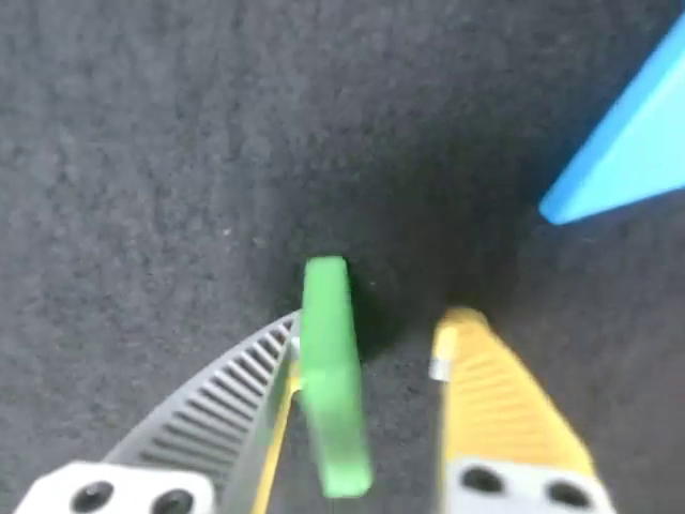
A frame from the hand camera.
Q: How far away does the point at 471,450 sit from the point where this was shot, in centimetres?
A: Looks like 8.1 centimeters.
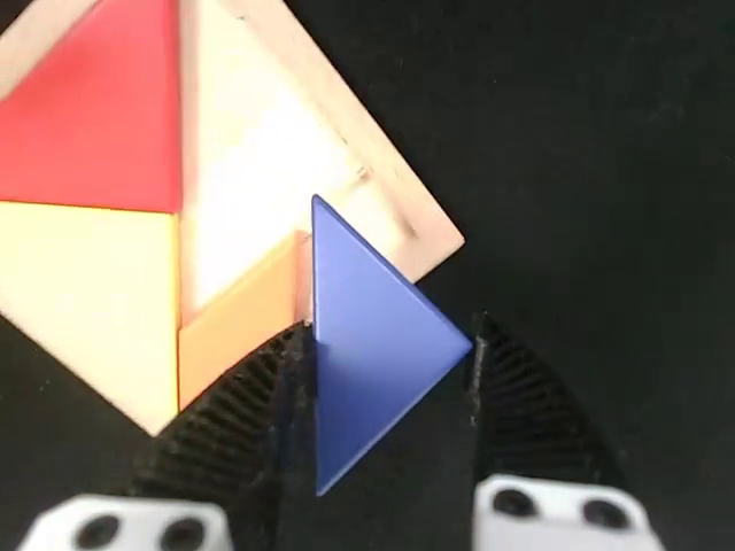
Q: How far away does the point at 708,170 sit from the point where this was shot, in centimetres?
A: Looks like 16.6 centimeters.
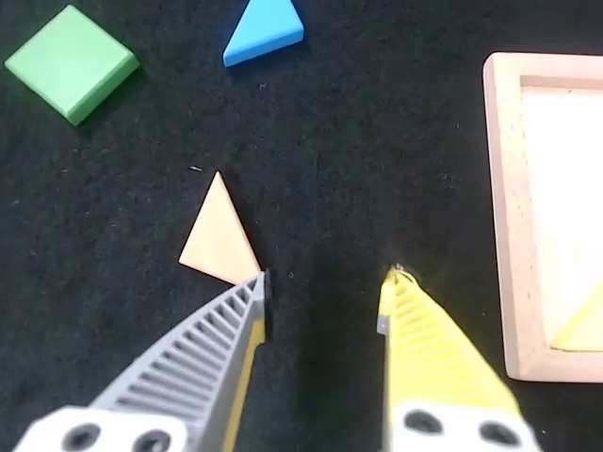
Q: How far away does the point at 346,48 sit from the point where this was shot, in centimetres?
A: Looks like 17.3 centimeters.
